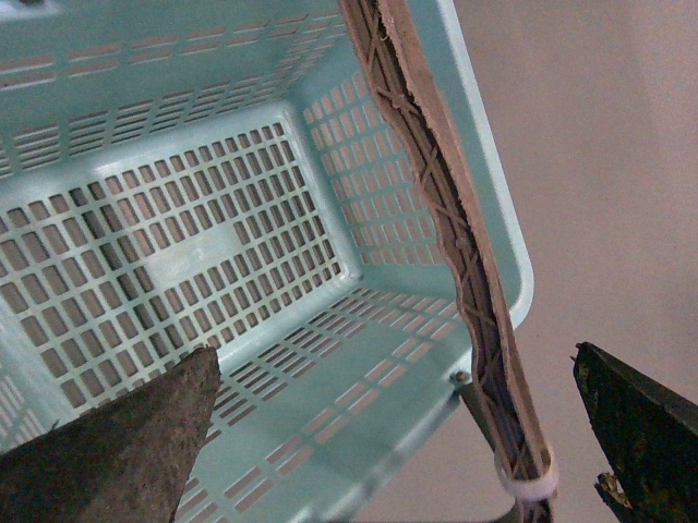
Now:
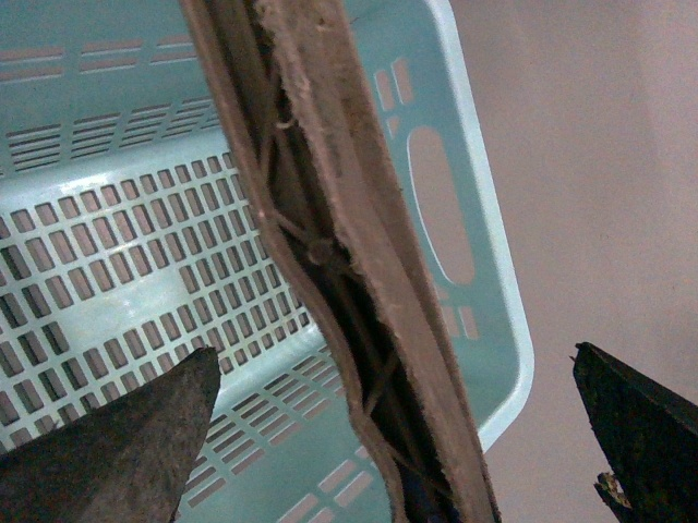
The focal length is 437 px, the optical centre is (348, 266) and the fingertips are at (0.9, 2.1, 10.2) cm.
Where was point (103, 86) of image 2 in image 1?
[191, 66]
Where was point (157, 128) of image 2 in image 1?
[215, 104]
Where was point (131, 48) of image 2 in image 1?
[216, 34]
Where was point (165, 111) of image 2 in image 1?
[225, 88]
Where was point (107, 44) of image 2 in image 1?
[202, 31]
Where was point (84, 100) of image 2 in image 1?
[176, 78]
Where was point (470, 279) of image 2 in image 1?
[482, 225]
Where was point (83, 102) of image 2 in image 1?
[175, 80]
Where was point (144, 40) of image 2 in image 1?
[226, 27]
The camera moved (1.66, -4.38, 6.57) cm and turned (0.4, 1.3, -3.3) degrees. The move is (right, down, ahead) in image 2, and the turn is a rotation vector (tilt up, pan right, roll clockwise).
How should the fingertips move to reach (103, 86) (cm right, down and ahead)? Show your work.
Match in image 1: (191, 66)
Lens distortion: small
Without the rotation = (191, 66) rotated by (-0.4, -1.3, 3.3) degrees = (192, 59)
Shift in x = 192 − 103 = 89 px
Pixels from centre = 192 − 348 = -156 px
Depth = (focal length × move right − pixels from centre × move ahead) / shift = (437 × 1.66 − (-156) × 6.57) / 89 = (725.42 − (-1024.92)) / 89 = 1750.34 / 89 = 19.7 cm
Right of the camera ≈ -11.3 cm
Down from the camera ≈ -8.2 cm
Offset = (right, down, depth) − fingertips = (-11.3, -8.2, 19.7) − (0.9, 2.1, 10.2) = (-12.2, -10.3, 9.5) cm
Between the fingers? no
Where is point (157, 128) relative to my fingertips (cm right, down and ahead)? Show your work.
Match in image 1: (215, 104)
Lens distortion: small
Without the rotation = (215, 104) rotated by (-0.4, -1.3, 3.3) degrees = (214, 99)
Shift in x = 214 − 157 = 57 px
Pixels from centre = 214 − 348 = -134 px
Depth = (focal length × move right − pixels from centre × move ahead) / shift = (437 × 1.66 − (-134) × 6.57) / 57 = (725.42 − (-880.38)) / 57 = 1605.8 / 57 = 28.2 cm
Right of the camera ≈ -12.4 cm
Down from the camera ≈ -9.0 cm
Offset = (right, down, depth) − fingertips = (-12.4, -9.0, 28.2) − (0.9, 2.1, 10.2) = (-13.3, -11.1, 18.0) cm
Between the fingers? no
